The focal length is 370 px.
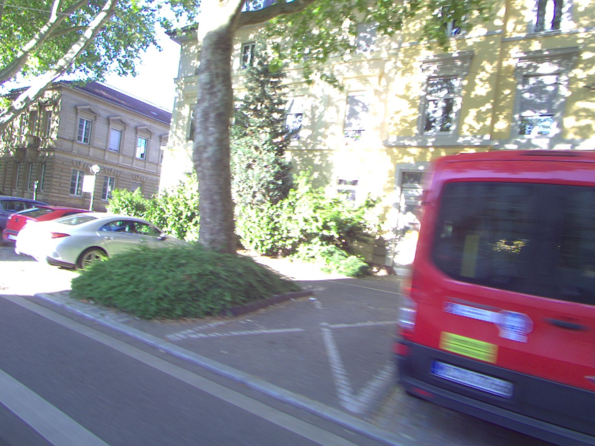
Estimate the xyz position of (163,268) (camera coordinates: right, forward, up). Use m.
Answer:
(-2.41, 6.51, -0.79)

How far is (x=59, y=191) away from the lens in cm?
2916

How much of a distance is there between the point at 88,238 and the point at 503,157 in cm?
811

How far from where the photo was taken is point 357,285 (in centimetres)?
1139

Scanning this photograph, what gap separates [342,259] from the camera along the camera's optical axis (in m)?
14.2

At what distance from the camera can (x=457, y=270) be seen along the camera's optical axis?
3.15 metres

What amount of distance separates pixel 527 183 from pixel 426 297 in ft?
3.86

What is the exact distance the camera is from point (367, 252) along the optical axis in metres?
16.5

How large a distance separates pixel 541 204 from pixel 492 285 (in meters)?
0.70

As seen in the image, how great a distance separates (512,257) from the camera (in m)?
2.93

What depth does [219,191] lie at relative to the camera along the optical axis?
7347 mm

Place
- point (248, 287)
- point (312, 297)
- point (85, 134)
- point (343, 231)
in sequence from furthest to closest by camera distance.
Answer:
point (85, 134) > point (343, 231) > point (312, 297) > point (248, 287)

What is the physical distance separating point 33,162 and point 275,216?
26.3 meters

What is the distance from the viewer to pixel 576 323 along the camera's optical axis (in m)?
2.70

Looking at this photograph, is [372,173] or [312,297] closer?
[312,297]

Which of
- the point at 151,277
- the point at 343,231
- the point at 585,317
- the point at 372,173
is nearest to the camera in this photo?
the point at 585,317

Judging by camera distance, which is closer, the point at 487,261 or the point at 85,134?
the point at 487,261

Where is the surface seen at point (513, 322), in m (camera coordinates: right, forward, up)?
(1.67, 2.88, -0.75)

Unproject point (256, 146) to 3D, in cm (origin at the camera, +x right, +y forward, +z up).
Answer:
(-169, 1492, 296)

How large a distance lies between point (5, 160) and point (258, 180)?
32256 mm

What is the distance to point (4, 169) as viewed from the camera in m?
33.7

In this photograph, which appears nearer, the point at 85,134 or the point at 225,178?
the point at 225,178

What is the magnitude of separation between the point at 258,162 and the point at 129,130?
80.0ft
